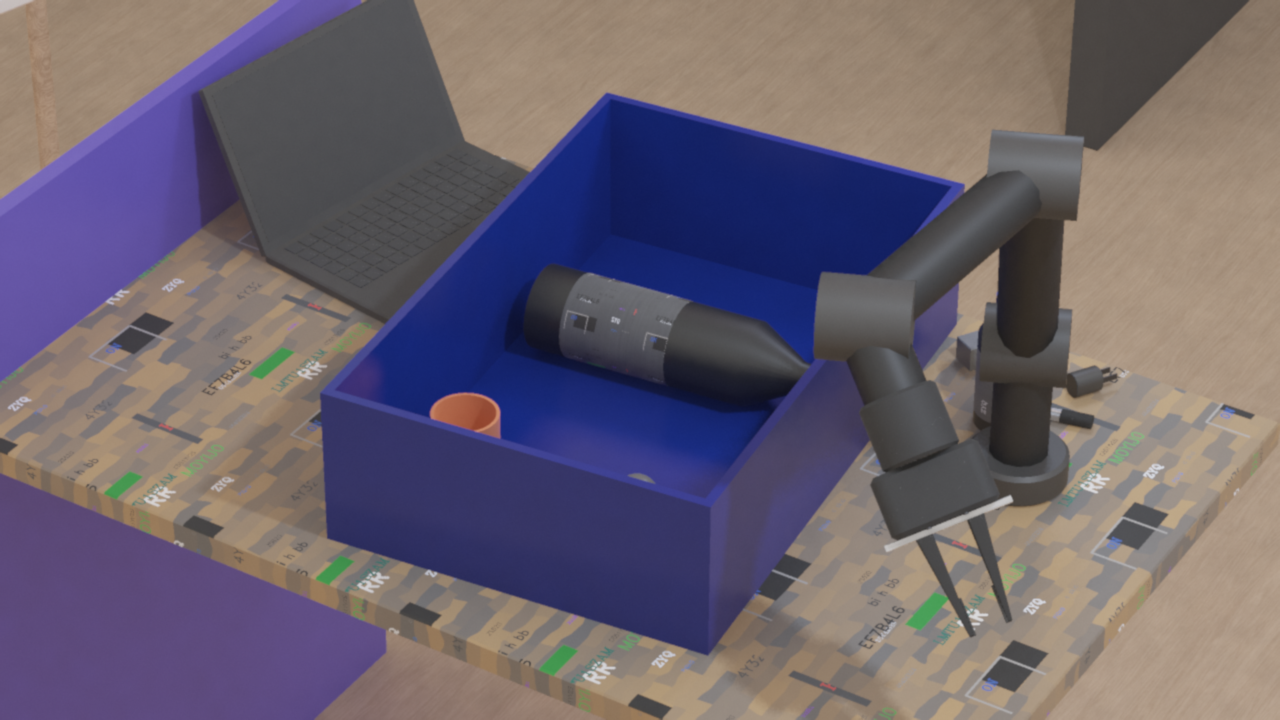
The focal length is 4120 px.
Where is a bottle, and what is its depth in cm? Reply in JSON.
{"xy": [659, 337], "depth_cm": 406.8}
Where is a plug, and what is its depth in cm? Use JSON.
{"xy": [1072, 418], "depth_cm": 406.8}
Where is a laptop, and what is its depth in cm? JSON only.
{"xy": [355, 157], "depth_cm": 438.3}
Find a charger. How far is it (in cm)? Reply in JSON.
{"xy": [1087, 380], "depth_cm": 410.2}
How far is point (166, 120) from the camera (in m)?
4.240
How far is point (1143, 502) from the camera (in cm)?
397.2
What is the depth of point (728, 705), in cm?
371.9
